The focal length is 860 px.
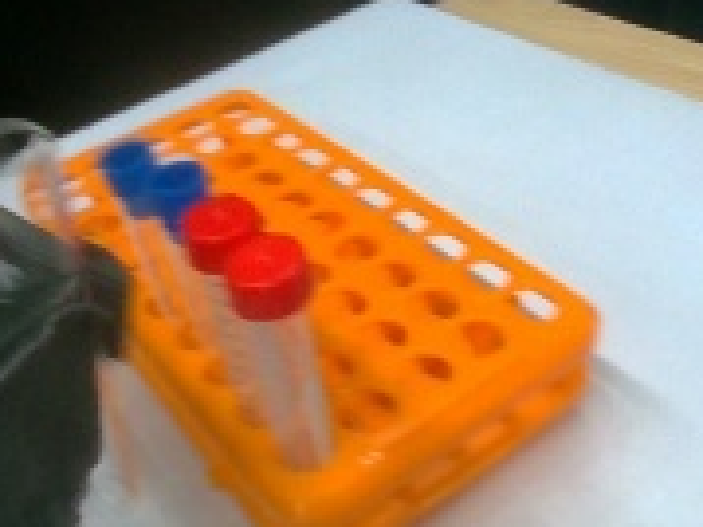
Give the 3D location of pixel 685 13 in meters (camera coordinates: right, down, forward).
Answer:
(0.598, -0.446, 1.516)

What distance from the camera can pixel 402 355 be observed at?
273mm

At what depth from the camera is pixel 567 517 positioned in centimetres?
27.2

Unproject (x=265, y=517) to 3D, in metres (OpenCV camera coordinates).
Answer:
(-0.026, 0.075, 0.254)

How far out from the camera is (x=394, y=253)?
1.028ft

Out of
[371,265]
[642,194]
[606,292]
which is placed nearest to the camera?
[371,265]

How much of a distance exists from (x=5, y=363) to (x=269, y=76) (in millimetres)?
498

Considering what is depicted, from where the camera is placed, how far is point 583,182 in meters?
0.417

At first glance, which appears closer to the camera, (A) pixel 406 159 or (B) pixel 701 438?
(B) pixel 701 438

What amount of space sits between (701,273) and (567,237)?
5.9 cm

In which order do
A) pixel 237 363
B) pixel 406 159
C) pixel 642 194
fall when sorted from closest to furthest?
pixel 237 363 → pixel 642 194 → pixel 406 159

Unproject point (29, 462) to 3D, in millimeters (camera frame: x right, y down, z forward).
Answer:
(-29, 18, 78)

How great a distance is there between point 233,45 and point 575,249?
98.9cm

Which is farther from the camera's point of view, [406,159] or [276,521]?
[406,159]

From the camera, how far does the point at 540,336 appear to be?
0.271m

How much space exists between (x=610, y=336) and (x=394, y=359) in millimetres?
107

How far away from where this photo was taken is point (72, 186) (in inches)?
15.31

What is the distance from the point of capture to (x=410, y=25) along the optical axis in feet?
1.929

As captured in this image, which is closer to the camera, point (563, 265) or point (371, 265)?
point (371, 265)

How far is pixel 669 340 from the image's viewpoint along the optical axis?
32.6 centimetres

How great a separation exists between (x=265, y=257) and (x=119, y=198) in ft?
0.215

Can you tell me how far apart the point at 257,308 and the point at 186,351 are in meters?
0.096

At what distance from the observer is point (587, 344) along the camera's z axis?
0.272 meters
